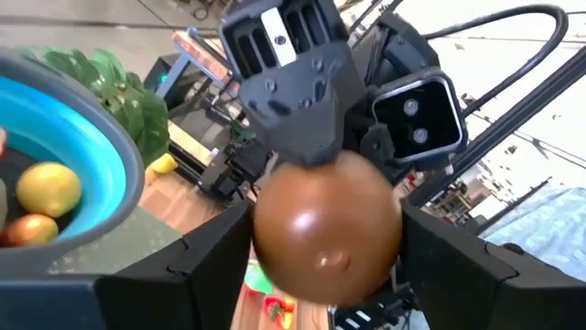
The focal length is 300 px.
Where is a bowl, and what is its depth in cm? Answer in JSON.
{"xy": [61, 128], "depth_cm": 27.8}
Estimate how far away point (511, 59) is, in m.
3.15
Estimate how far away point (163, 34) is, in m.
4.06
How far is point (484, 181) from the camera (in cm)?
401.7
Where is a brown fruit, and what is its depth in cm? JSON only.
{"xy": [328, 207], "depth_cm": 8.4}
